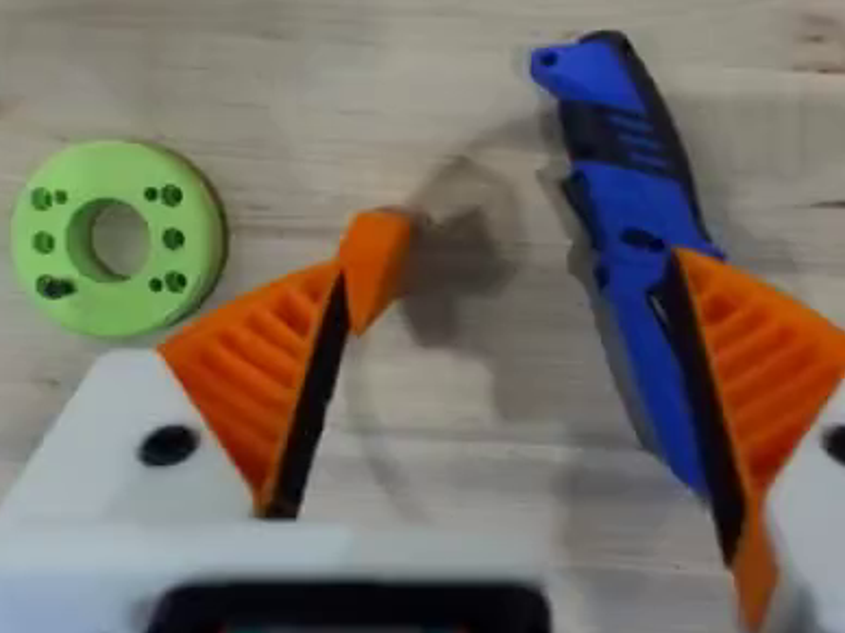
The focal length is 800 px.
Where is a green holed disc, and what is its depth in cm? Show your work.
Position in the image: (103, 303)
Edge pixels: (11, 239), (223, 239)
Apparent span = 223 - 11 = 212 px
Physical span ≈ 9.2 cm
Distance from the camera = focal length * physical span / apparent span = 800 * 9.2 / 212 = 34.7 cm
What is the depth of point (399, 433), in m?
0.375
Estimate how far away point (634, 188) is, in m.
0.329
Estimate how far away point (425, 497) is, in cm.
37.6
